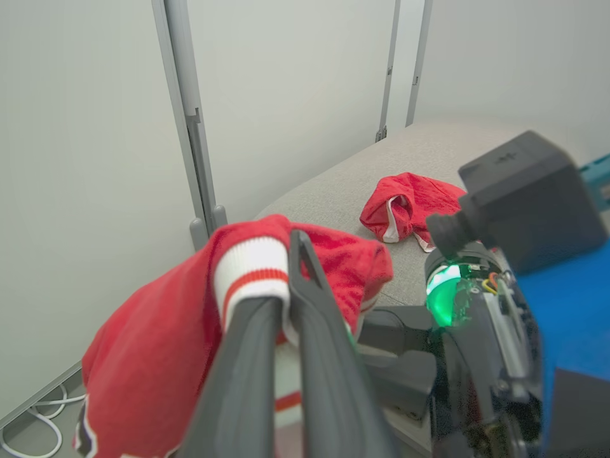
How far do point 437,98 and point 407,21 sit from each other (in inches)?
12.92

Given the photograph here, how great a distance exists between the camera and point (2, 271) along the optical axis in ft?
1.525

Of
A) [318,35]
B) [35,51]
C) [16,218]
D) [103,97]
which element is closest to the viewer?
[35,51]

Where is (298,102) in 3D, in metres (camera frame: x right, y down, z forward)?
(-0.018, -0.394, 0.957)

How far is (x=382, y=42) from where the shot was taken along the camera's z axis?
1227 millimetres

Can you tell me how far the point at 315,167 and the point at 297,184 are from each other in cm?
11.6

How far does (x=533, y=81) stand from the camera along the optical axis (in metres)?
1.077

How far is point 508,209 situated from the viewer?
0.085 m

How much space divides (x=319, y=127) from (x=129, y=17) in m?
0.689

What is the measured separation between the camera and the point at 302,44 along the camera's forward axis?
34.45 inches

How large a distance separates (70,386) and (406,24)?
1.595 metres

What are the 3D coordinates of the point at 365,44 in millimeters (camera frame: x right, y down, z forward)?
(228, -690, 1142)

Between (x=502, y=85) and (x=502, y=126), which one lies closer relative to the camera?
(x=502, y=126)

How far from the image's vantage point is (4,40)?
15.15 inches

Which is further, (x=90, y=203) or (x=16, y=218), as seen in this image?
(x=90, y=203)

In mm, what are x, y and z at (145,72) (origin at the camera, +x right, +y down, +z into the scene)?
(-301, -296, 564)

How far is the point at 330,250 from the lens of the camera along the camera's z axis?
0.362 ft

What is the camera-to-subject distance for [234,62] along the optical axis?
71.8cm

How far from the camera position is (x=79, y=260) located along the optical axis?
0.566m

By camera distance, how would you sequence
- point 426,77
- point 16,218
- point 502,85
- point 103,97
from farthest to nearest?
1. point 426,77
2. point 502,85
3. point 103,97
4. point 16,218

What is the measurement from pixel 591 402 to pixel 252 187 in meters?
0.898

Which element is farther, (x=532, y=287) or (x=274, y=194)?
(x=274, y=194)
